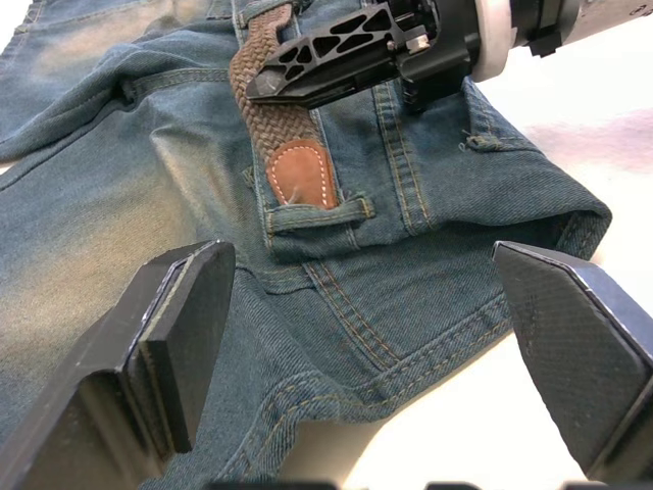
In this photo, of the surface at 589,311 and the surface at 287,188, the one closer to the camera is the surface at 589,311.
Looking through the camera, the surface at 26,190 is about 24.9 cm away.
The photo places the surface at 417,345 at a depth of 17.6 cm.
From the viewpoint of this photo, the surface at 429,270 is 18.7 cm away.
The depth of the surface at 18,197 is 24.7 cm.
The surface at 347,81 sits 17.2 cm from the camera.
The distance of the surface at 347,81 from the surface at 18,197 is about 21.8 cm.
